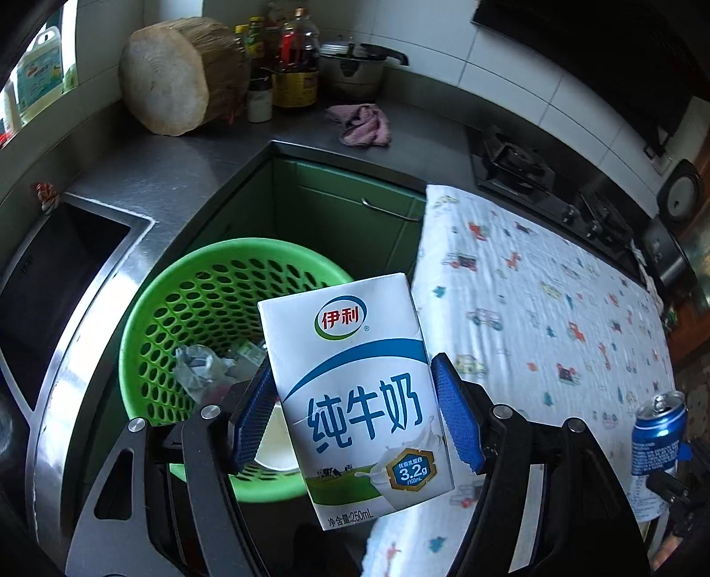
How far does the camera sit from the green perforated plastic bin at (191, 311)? 296 mm
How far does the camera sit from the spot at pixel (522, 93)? 626 mm
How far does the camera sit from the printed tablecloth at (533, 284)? 356 mm
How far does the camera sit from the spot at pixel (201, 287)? 292 mm
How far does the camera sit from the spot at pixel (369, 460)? 93 mm
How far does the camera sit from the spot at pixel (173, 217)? 328 mm
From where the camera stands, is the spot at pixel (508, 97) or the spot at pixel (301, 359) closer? the spot at pixel (301, 359)
